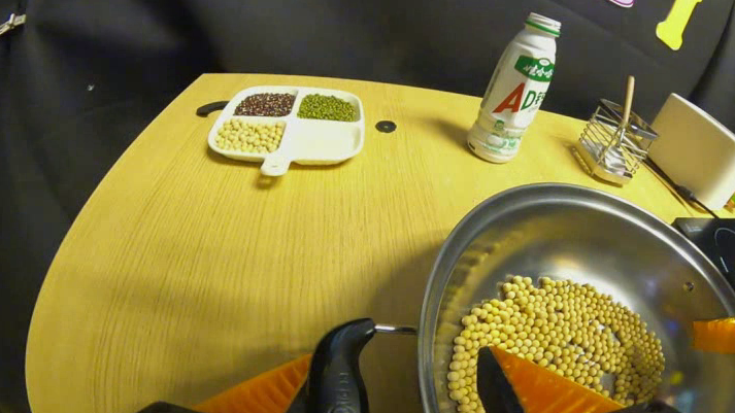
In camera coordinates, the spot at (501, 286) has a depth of 21.2 centimeters.
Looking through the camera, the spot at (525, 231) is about 20.9 centimeters away.
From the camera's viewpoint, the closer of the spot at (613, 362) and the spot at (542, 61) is the spot at (613, 362).
